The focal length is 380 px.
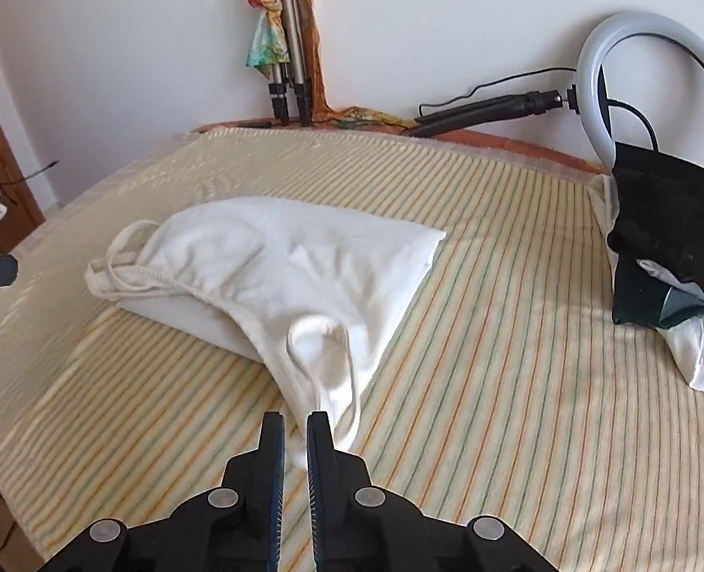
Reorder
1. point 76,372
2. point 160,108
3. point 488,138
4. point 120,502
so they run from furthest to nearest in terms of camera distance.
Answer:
point 160,108, point 488,138, point 76,372, point 120,502

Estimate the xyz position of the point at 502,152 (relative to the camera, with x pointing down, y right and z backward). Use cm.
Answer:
(-17.0, 19.5, -44.0)

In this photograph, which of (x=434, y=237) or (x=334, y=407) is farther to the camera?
(x=434, y=237)

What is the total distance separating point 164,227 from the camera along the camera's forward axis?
11.31 inches

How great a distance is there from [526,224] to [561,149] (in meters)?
0.262

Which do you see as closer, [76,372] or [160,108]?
[76,372]

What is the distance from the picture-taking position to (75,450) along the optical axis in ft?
0.551

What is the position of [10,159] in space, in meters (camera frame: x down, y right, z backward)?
(-0.623, -1.463, -1.113)

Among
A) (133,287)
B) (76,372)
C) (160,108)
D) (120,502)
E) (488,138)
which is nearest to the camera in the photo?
(120,502)

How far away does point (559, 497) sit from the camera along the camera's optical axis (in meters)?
0.141

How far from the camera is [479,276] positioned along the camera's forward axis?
0.856ft

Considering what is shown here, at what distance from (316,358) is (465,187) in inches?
10.22

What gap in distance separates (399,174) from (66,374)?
0.362m

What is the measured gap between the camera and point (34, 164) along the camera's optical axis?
123.9 cm

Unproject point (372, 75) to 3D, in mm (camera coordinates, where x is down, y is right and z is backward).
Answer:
(-329, 42, -534)

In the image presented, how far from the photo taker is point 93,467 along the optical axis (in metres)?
0.160

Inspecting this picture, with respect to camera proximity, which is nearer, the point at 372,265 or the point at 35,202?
the point at 372,265

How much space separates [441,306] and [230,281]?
0.451 ft

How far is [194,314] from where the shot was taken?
0.781 ft

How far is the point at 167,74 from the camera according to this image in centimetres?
68.2

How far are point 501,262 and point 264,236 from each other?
17.8 centimetres

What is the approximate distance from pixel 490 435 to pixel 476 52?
49.3cm

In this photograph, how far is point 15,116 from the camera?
1068 mm
